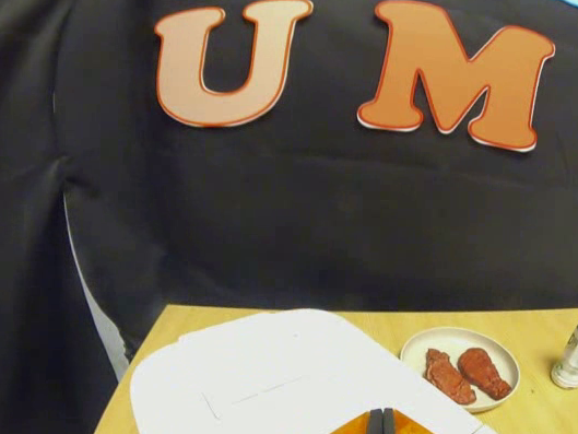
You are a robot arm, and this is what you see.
Depth of the surface at x=544, y=301 from the viewer?
Answer: About 24.7 inches.
From the camera, how far is the surface at x=482, y=61?
Answer: About 19.2 inches.
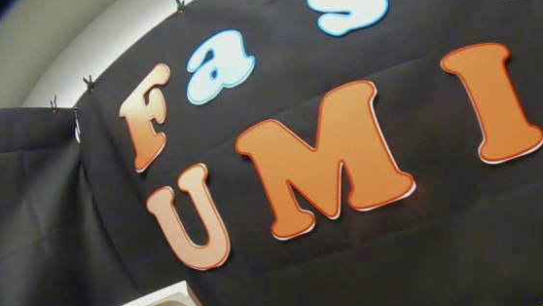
Depth of the surface at x=171, y=234 from the viewer?
Answer: About 34.3 inches.
From the camera, how far is the surface at x=148, y=171?
Answer: About 36.4 inches.
